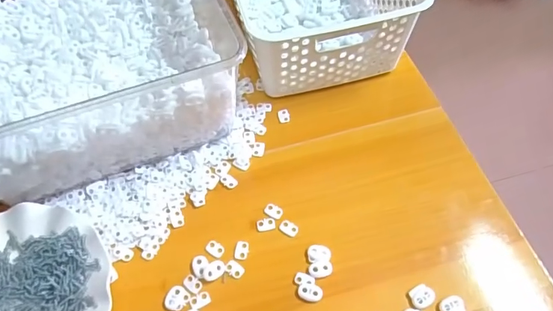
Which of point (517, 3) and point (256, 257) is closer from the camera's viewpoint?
point (256, 257)

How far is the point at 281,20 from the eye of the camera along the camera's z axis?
550mm

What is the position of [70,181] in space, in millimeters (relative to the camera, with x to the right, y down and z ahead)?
(-215, 27, 443)

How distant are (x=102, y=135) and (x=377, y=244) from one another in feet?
0.958

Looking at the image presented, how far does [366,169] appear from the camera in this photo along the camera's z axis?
481 millimetres

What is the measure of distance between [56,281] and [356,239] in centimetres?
29.2

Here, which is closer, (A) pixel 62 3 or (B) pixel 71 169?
(B) pixel 71 169

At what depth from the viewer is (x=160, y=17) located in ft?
1.748

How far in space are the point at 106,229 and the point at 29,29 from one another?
0.888 feet

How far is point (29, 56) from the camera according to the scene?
1.636 feet

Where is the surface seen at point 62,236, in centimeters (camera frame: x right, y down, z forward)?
(-21.1, 7.9, 41.7)

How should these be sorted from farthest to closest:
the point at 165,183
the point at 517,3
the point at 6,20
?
the point at 517,3, the point at 6,20, the point at 165,183

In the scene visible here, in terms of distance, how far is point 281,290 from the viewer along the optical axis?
0.404 meters

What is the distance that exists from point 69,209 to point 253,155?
201mm

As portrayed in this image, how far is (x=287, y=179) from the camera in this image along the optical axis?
46.9 cm

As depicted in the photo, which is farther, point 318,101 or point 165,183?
point 318,101

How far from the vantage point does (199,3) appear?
535mm

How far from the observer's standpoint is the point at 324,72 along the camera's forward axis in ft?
1.634

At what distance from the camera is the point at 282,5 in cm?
56.8

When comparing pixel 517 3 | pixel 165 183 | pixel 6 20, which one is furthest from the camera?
pixel 517 3

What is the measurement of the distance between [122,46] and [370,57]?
299mm

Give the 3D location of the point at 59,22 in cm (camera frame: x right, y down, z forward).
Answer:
(-26.6, -16.3, 52.0)

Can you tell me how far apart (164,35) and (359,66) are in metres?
0.240
